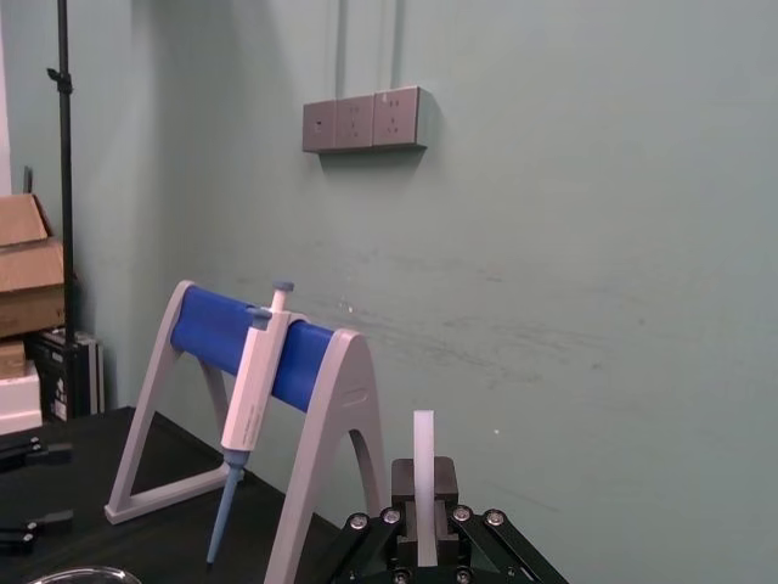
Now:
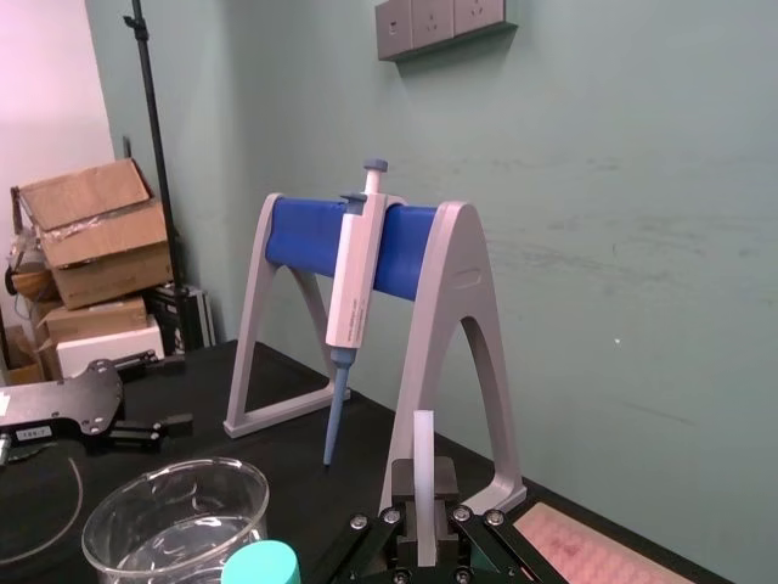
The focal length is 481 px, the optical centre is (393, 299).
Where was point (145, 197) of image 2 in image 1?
[42, 236]
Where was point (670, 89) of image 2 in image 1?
[543, 224]
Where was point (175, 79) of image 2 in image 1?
[95, 123]
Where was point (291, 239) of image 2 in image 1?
[198, 330]
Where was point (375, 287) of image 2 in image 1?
[272, 394]
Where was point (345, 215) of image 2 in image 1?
[251, 329]
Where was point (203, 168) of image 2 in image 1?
[114, 215]
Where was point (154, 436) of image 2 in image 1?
[28, 537]
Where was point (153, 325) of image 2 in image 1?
[32, 373]
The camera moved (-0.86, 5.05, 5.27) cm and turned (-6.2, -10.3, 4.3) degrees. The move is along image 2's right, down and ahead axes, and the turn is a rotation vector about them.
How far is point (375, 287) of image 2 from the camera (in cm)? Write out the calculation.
Same point in image 1: (272, 394)
Lens distortion: small
Without the rotation = (272, 394) rotated by (6.2, 10.3, -4.3) degrees = (367, 344)
Shift in y = 344 − 287 = 57 px
Pixels from centre = 344 − 299 = 45 px
Depth = (focal length × move down − pixels from centre × move ahead) / shift = (481 × 5.05 − 45 × 5.27) / 57 = (2429.05 − 237.15) / 57 = 2191.9 / 57 = 38.5 cm
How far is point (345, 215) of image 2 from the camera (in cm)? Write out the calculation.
Same point in image 1: (251, 329)
Lens distortion: small
Without the rotation = (251, 329) rotated by (6.2, 10.3, -4.3) degrees = (342, 284)
Shift in y = 284 − 215 = 69 px
Pixels from centre = 284 − 299 = -15 px
Depth = (focal length × move down − pixels from centre × move ahead) / shift = (481 × 5.05 − (-15) × 5.27) / 69 = (2429.05 − (-79.05)) / 69 = 2508.1 / 69 = 36.3 cm
